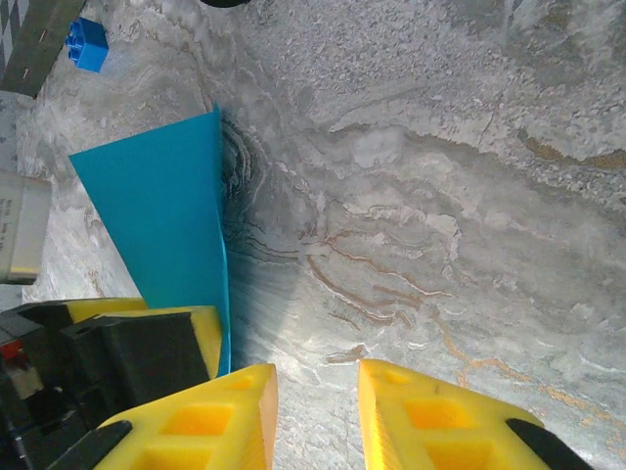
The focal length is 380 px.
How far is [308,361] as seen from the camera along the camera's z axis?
190mm

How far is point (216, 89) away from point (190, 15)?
64 millimetres

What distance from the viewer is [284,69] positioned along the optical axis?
19.5 cm

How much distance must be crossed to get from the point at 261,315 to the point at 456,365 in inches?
4.29

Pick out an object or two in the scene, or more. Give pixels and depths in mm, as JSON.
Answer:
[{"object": "cyan paper", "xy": [161, 215], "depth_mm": 215}]

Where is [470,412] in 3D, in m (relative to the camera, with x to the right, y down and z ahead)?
(0.027, 0.031, 0.066)

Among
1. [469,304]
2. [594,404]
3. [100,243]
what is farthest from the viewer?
[100,243]

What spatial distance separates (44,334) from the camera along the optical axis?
148 mm

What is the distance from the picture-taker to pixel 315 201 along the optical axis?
7.23 inches

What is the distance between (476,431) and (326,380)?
12.9 centimetres

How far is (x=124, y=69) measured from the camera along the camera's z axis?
324 millimetres

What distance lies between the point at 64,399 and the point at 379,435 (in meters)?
0.133

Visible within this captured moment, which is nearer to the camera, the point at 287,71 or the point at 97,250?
the point at 287,71

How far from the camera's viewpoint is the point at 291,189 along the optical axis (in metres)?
0.194

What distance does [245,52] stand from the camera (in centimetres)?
21.6

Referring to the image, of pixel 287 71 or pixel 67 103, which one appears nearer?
pixel 287 71

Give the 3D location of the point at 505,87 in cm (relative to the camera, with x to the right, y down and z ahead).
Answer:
(6.4, -4.9, 12.6)

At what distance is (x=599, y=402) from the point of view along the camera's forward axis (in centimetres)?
11.2
